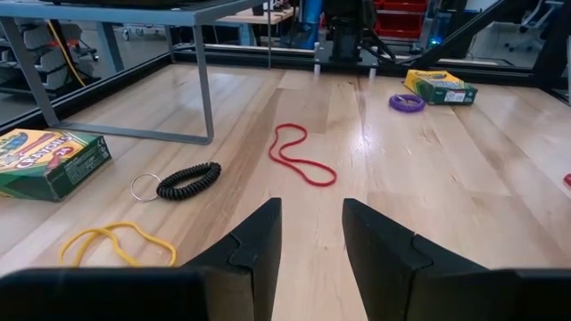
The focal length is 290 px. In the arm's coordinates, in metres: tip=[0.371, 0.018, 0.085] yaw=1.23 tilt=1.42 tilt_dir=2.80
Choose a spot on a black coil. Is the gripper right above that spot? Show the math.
Black coil: pixel (209, 169)
Where the gripper would land: below the picture
Offset right in the picture ~ -0.088 m
Offset up in the picture ~ 0.155 m
Picture right, in the arm's axes = (cos(yaw), sin(yaw)) = (cos(1.23), sin(1.23)) = (0.334, 0.942)
Picture up, in the arm's axes = (-sin(yaw), cos(yaw)) = (-0.942, 0.334)
Move = offset right * picture right + offset up * picture up = -0.088 * (0.334, 0.942) + 0.155 * (-0.942, 0.334) = (-0.175, -0.031) m
Goal = tip + move = (0.371, 0.018) + (-0.175, -0.031) = (0.196, -0.013) m
Length of the move = sqrt((-0.175)**2 + (-0.031)**2) = 0.178 m
Lined up (within 0.02 m)? 0.178 >= 0.02, so no
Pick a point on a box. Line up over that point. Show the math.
Box: pixel (50, 160)
Where the gripper would land: below the picture
Offset right in the picture ~ -0.216 m
Offset up in the picture ~ 0.129 m
Picture right, in the arm's axes = (cos(yaw), sin(yaw)) = (cos(1.23), sin(1.23)) = (0.334, 0.942)
Picture up, in the arm's axes = (-sin(yaw), cos(yaw)) = (-0.942, 0.334)
Move = offset right * picture right + offset up * picture up = -0.216 * (0.334, 0.942) + 0.129 * (-0.942, 0.334) = (-0.194, -0.160) m
Goal = tip + move = (0.371, 0.018) + (-0.194, -0.160) = (0.177, -0.142) m
Length of the move = sqrt((-0.194)**2 + (-0.160)**2) = 0.251 m
Already lined up (within 0.02 m)? 0.251 >= 0.02, so no
